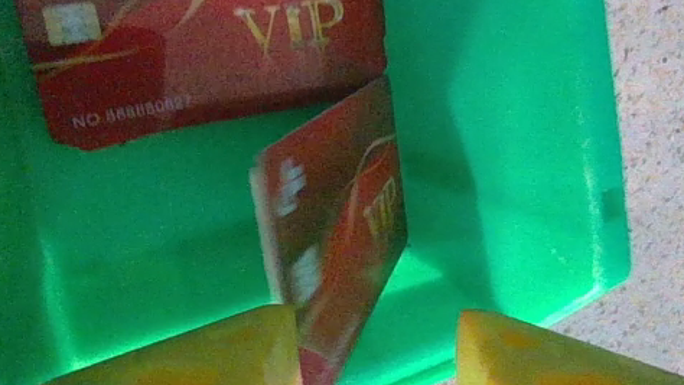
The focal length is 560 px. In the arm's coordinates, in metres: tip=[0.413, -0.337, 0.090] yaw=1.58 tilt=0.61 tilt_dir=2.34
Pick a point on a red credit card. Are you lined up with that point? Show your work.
Red credit card: at (339, 234)
Spot straight below the gripper: (327, 296)
Offset right in the picture ≈ 0.006 m
Offset up in the picture ≈ 0.010 m
Picture right, in the arm's axes = (cos(yaw), sin(yaw)) = (cos(1.58), sin(1.58)) = (-0.009, 1.000)
Picture up, in the arm's axes = (-sin(yaw), cos(yaw)) = (-1.000, -0.009)
Move = offset right * picture right + offset up * picture up = 0.006 * (-0.009, 1.000) + 0.010 * (-1.000, -0.009) = (-0.010, 0.006) m
Target = tip + move = (0.413, -0.337) + (-0.010, 0.006) = (0.403, -0.331) m
Distance to move = sqrt((-0.010)^2 + 0.006^2) = 0.012 m
Lined up (within 0.02 m)? 0.012 < 0.02, so yes
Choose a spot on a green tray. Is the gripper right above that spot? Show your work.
Green tray: at (513, 75)
Spot straight below the gripper: (327, 296)
Offset right in the picture ≈ 0.040 m
Offset up in the picture ≈ 0.045 m
Picture right, in the arm's axes = (cos(yaw), sin(yaw)) = (cos(1.58), sin(1.58)) = (-0.009, 1.000)
Picture up, in the arm's axes = (-sin(yaw), cos(yaw)) = (-1.000, -0.009)
Move = offset right * picture right + offset up * picture up = 0.040 * (-0.009, 1.000) + 0.045 * (-1.000, -0.009) = (-0.045, 0.040) m
Target = tip + move = (0.413, -0.337) + (-0.045, 0.040) = (0.368, -0.297) m
Distance to move = sqrt((-0.045)^2 + 0.040^2) = 0.060 m
Lined up (within 0.02 m)? 0.060 >= 0.02, so no
